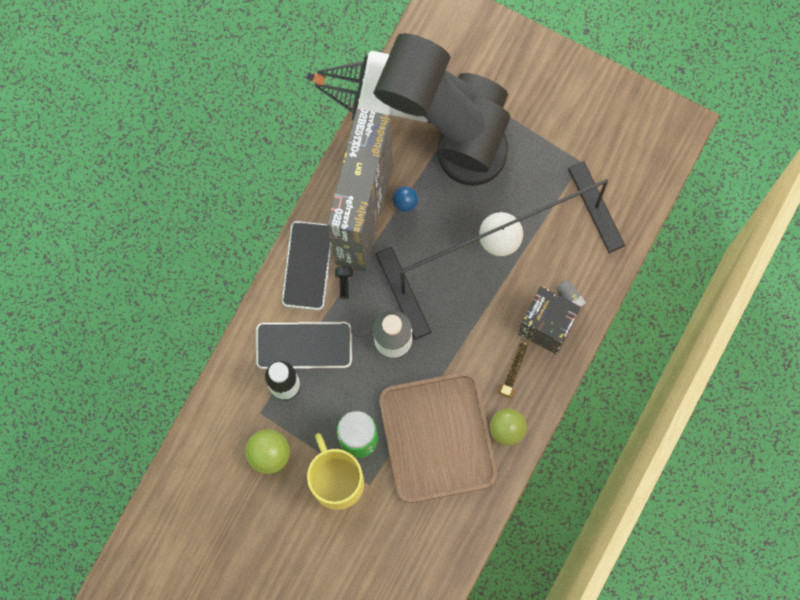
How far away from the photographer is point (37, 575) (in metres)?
3.893

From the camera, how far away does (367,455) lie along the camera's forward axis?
10.241 feet

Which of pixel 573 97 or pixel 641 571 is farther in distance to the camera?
pixel 641 571

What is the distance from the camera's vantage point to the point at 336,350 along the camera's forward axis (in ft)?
10.346

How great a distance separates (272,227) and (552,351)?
1.050 metres

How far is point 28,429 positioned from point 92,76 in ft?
2.526

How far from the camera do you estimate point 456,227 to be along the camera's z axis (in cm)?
320.0

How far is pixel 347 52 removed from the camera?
4.099 m

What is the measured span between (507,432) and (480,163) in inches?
17.19

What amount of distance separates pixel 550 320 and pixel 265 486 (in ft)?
1.773

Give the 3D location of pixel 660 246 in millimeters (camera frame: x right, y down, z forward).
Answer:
(548, -113, 4011)

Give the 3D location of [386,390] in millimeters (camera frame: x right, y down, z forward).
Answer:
(-22, 149, 3132)

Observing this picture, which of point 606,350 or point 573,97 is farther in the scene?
point 606,350

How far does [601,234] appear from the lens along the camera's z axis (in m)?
3.183

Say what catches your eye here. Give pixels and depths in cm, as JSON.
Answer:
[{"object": "battery", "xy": [570, 293], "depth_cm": 315.0}, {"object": "bolt", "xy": [513, 372], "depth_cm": 313.2}]

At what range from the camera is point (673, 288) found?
3993 mm

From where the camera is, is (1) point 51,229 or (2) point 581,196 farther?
(1) point 51,229

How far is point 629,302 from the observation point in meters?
3.988
